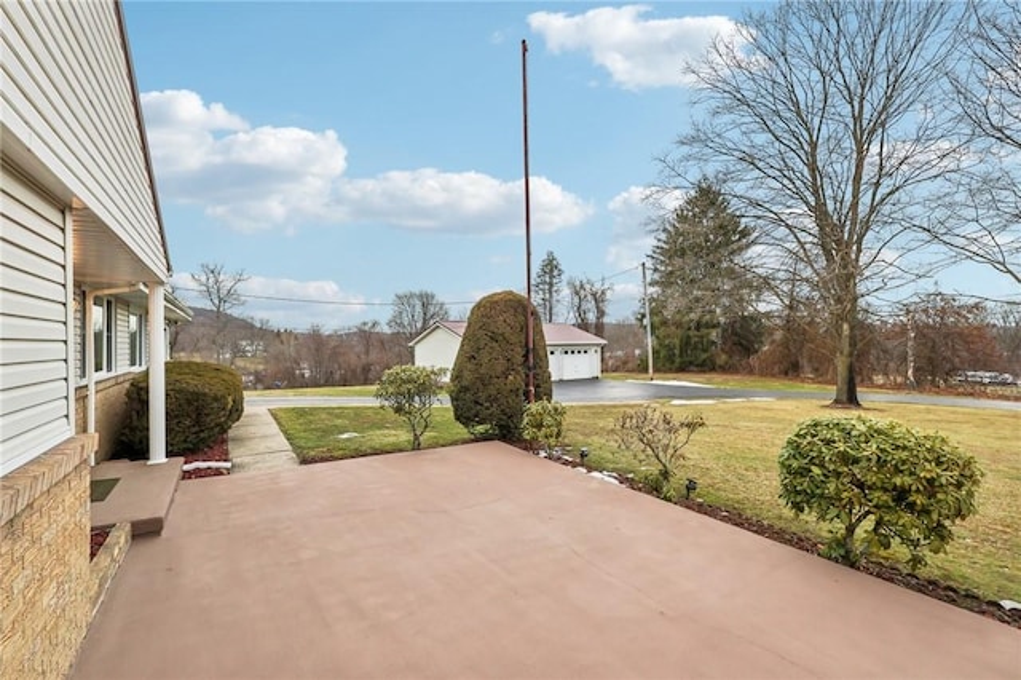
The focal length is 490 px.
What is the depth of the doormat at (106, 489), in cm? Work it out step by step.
Edge pixels: (90, 482), (119, 482)
Real size ≈ 29.0 cm
Size in pixels = 119 - 90 = 29 px
Depth = focal length × real size / size in pixels = 490 × 29.0 / 29 = 490.0 cm
